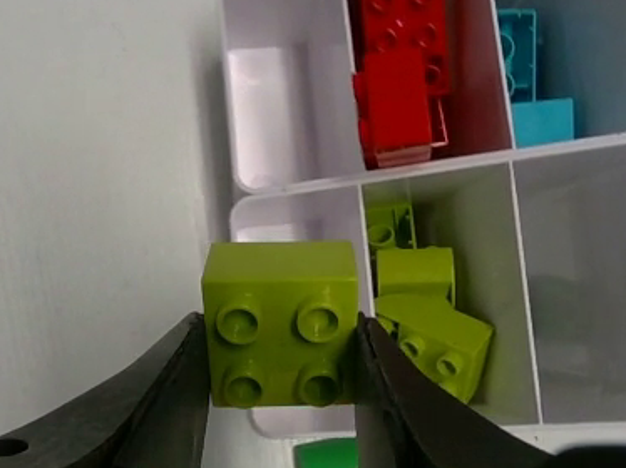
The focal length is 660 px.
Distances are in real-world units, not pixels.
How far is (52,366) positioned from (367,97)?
0.658ft

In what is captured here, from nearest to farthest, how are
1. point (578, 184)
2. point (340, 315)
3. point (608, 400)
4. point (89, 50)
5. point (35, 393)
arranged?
point (340, 315)
point (608, 400)
point (578, 184)
point (35, 393)
point (89, 50)

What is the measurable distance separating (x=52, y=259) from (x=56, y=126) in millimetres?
67

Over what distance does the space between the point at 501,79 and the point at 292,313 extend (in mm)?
148

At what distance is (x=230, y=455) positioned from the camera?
31.5cm

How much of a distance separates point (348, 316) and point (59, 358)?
223mm

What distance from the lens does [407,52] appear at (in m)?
0.22

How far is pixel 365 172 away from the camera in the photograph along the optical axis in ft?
0.81

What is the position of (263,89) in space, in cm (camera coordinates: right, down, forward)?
(-2.6, -7.4, 34.2)

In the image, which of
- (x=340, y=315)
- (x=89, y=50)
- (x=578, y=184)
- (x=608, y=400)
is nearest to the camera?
(x=340, y=315)

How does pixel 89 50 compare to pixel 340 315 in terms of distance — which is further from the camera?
pixel 89 50

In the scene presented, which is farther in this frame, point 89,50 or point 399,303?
point 89,50

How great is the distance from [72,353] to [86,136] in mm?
108

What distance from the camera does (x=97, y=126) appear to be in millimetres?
330

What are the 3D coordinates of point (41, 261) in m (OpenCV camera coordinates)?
(-0.132, 0.014, 0.316)

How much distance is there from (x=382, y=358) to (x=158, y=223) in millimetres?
232

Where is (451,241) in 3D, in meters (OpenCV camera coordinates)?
(0.061, 0.003, 0.290)

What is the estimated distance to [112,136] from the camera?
33.0 cm

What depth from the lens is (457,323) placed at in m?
0.26

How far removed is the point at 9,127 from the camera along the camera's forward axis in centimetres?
32.4

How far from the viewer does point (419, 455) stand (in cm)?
7.3

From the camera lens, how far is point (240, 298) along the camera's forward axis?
13.1cm
